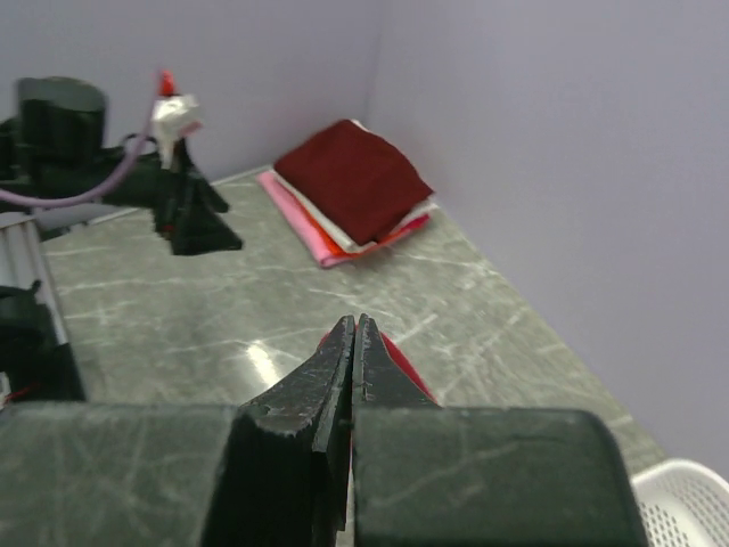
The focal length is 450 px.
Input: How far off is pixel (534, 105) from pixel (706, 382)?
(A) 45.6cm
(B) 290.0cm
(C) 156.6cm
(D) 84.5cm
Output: A
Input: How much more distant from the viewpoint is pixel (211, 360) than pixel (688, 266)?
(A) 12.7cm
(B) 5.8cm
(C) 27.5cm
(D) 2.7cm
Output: A
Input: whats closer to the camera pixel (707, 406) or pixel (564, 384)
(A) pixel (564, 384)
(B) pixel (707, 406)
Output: B
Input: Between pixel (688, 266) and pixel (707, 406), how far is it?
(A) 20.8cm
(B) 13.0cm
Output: A
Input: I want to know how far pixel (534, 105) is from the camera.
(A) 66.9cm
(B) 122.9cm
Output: A
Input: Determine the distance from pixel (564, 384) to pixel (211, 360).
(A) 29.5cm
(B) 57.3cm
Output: B
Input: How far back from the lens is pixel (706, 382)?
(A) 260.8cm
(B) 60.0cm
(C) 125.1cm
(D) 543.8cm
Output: B
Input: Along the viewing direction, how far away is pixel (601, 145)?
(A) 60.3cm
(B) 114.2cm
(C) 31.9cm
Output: A
